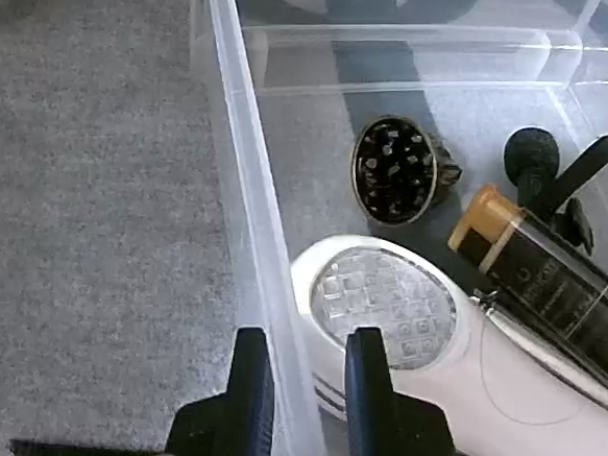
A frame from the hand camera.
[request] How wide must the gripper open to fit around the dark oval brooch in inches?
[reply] 1.2 inches
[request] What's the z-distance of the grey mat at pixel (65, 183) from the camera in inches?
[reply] 7.8 inches
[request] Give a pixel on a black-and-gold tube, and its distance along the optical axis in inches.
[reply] (576, 308), 6.3 inches
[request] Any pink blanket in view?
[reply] no
